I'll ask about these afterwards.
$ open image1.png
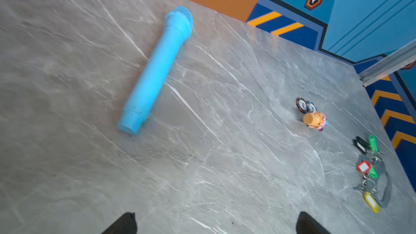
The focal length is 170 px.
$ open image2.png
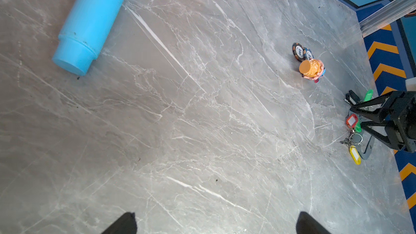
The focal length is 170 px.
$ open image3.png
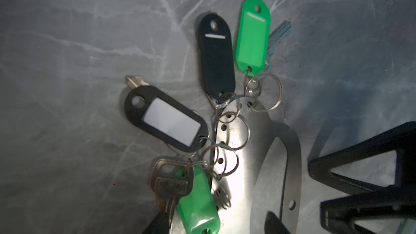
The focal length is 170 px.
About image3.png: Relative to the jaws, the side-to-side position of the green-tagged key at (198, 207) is 1.0 cm left.
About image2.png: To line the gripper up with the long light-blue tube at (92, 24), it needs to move 11.3 cm left.
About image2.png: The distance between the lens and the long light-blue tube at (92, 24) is 15.5 cm.
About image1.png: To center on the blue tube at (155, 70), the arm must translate left.
